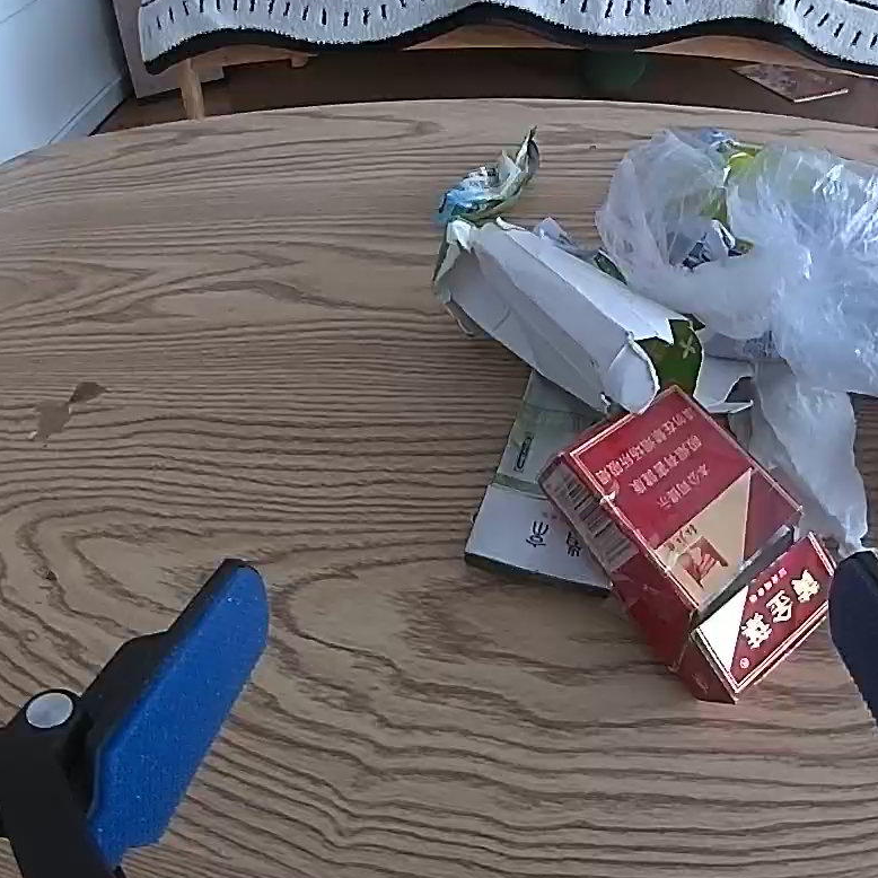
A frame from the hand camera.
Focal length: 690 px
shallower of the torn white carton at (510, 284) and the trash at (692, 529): The trash.
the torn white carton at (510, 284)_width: 0.04 m.
